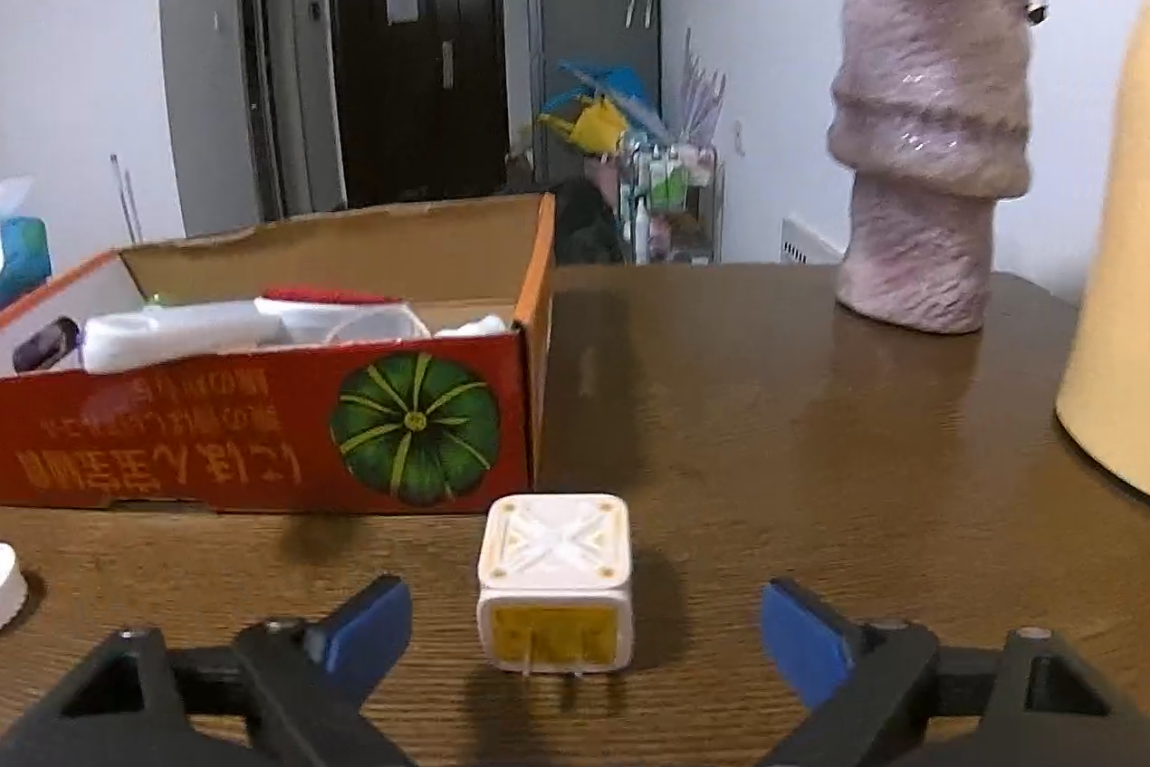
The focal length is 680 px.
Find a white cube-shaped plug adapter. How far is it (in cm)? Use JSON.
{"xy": [558, 586], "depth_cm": 13.9}
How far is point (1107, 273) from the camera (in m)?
0.234
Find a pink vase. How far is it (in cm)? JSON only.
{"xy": [927, 138], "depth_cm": 31.7}
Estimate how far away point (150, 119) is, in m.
2.012
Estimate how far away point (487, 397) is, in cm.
21.2
